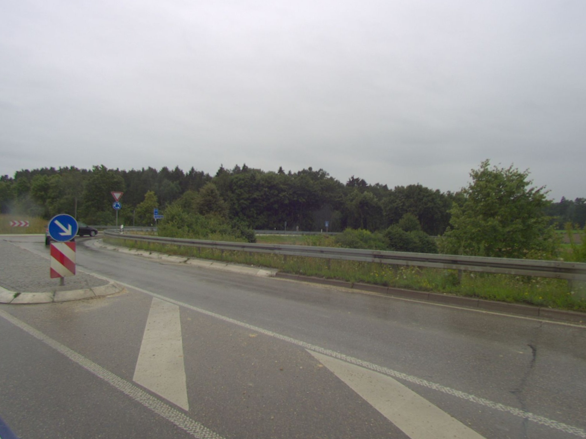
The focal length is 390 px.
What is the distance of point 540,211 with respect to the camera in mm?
12541

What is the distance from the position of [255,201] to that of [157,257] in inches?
2396

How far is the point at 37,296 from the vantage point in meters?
8.07

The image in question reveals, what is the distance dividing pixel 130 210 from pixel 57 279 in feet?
230

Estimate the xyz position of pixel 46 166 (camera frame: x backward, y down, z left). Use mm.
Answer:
(-8095, -1084, 5194)

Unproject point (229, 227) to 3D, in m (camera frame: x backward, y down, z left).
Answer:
(-37.86, 0.78, 6.21)

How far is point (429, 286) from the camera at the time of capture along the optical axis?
8.47 meters

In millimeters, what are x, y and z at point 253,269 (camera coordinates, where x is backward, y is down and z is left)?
(-13246, 1664, 1351)

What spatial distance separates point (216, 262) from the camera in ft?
51.2

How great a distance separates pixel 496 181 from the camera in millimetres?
12716

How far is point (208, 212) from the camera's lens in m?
43.4

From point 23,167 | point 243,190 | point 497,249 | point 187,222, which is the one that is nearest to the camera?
point 23,167

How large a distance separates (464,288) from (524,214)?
240 inches

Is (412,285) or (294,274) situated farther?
(294,274)

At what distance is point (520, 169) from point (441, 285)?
22.3 feet

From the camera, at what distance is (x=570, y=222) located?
8.83 m

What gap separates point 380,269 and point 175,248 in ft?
39.2

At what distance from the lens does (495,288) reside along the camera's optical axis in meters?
7.88

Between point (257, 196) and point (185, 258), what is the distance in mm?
60391

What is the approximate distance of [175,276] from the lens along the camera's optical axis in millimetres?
12067

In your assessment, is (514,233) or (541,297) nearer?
(541,297)

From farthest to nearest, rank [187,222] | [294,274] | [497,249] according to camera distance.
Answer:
[187,222], [497,249], [294,274]

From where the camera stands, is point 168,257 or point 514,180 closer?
point 514,180
